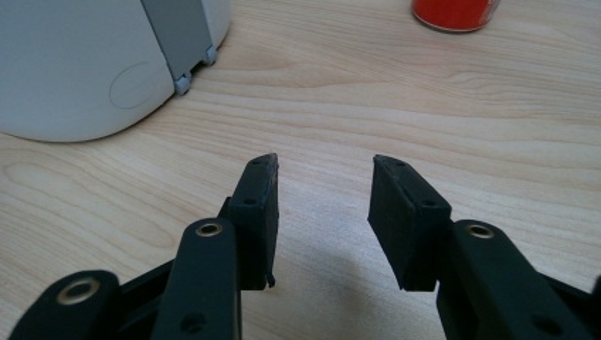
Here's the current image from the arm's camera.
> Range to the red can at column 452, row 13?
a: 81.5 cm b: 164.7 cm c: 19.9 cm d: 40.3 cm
c
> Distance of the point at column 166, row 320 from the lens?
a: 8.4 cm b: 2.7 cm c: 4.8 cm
c
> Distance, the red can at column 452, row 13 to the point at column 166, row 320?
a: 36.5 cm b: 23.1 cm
b
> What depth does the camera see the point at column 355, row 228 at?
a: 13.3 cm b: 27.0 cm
a
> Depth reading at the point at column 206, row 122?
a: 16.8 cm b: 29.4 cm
a
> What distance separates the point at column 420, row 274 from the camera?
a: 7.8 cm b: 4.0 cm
a
